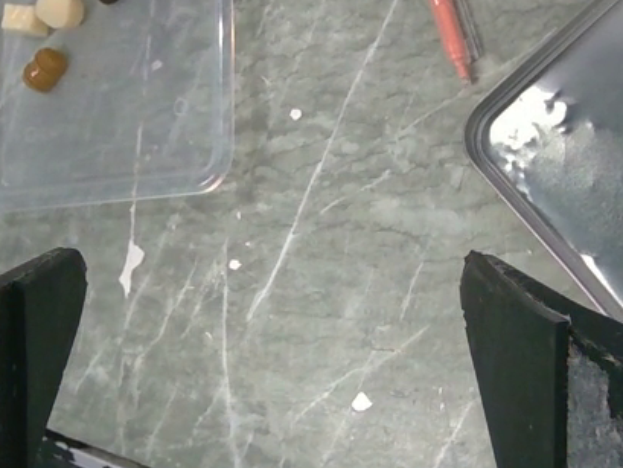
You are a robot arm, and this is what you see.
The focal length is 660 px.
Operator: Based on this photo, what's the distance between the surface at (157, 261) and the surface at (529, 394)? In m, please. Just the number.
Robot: 0.338
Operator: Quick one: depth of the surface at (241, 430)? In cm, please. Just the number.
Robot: 38.9
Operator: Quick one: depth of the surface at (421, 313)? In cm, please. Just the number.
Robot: 33.6
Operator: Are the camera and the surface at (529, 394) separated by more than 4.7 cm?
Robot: Yep
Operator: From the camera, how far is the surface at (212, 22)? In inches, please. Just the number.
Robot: 15.7
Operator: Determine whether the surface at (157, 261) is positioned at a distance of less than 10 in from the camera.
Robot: Nope
